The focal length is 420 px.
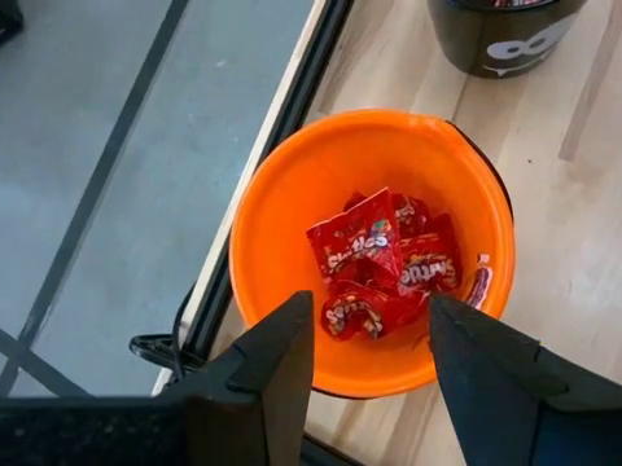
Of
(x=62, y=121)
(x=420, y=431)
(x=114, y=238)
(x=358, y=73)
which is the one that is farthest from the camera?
(x=62, y=121)

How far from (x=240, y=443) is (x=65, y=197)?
6.088 feet

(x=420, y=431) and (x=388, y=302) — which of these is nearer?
(x=388, y=302)

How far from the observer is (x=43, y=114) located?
1.771m

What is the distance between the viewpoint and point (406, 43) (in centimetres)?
39.6

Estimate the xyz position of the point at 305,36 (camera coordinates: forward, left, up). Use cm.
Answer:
(42.5, 0.6, 19.8)

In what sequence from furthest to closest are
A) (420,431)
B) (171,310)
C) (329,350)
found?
1. (171,310)
2. (420,431)
3. (329,350)

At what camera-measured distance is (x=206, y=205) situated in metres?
1.419

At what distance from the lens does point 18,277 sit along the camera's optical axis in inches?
65.20

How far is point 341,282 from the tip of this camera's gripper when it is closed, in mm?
207

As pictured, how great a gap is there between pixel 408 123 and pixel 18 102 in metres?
2.101

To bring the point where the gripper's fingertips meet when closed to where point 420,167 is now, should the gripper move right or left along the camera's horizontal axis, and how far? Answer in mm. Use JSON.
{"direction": "right", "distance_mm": 58}

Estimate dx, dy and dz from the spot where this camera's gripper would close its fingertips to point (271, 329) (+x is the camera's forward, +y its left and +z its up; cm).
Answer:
(-2.7, 2.4, 0.2)

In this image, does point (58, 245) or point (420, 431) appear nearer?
point (420, 431)

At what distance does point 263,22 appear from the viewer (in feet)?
4.843

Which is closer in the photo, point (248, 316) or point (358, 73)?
point (248, 316)

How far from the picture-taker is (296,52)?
1.424 ft

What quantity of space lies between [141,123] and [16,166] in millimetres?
619

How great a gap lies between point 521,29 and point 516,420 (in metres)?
0.296

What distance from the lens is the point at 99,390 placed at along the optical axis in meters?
1.439

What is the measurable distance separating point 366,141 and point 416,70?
0.162m

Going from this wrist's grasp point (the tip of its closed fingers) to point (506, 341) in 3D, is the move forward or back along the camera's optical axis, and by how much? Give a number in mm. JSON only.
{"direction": "back", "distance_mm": 34}

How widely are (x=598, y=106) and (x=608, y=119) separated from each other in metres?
0.014

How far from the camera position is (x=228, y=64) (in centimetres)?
149.7

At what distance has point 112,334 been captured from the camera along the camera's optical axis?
146.1 centimetres

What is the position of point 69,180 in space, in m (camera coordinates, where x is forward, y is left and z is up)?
(1.660, 0.926, 0.201)

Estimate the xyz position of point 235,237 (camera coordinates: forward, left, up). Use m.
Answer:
(0.270, 0.048, -0.003)
